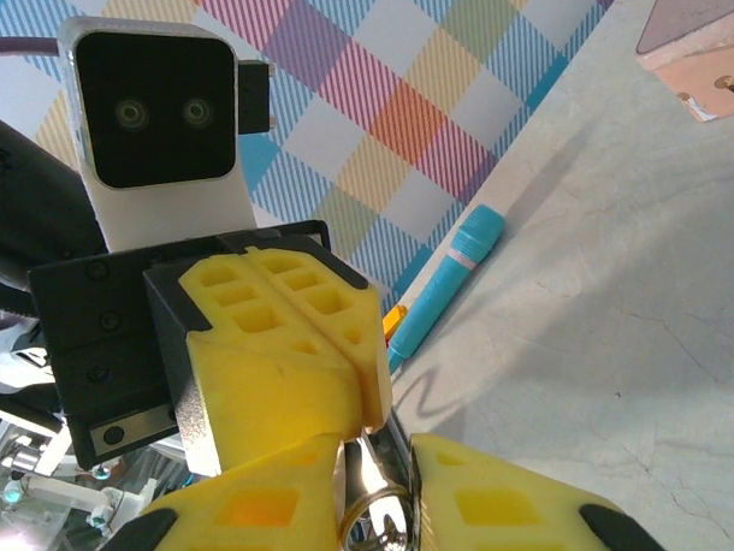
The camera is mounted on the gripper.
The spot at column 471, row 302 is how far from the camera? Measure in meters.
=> approx. 0.532 meters
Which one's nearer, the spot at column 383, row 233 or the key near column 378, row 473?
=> the key near column 378, row 473
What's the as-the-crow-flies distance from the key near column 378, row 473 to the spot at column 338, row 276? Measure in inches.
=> approx. 2.1 inches
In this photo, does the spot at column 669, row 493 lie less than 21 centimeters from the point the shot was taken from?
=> nope
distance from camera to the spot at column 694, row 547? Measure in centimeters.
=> approx. 24.5 centimeters
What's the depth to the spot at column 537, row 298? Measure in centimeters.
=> approx. 44.6 centimeters
